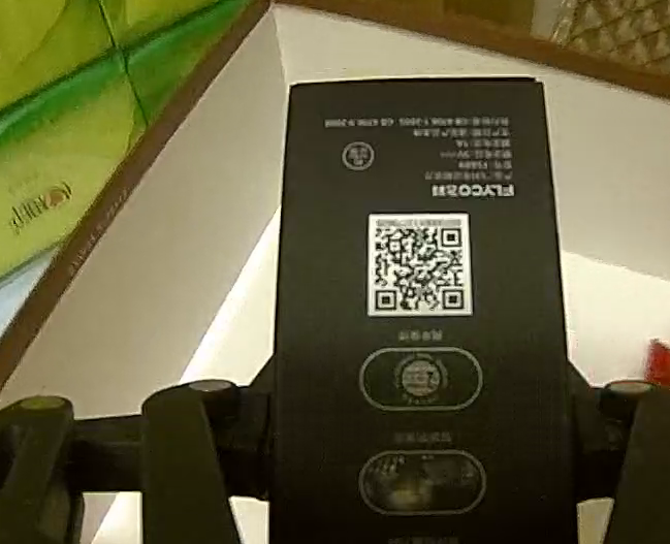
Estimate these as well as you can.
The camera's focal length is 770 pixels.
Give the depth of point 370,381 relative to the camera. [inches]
about 4.3 in
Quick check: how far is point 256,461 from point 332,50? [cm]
about 22.5 cm
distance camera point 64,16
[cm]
about 28.9 cm
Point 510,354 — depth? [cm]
about 10.7 cm
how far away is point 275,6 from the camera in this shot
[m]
about 0.291 m
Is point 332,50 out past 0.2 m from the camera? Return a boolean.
true
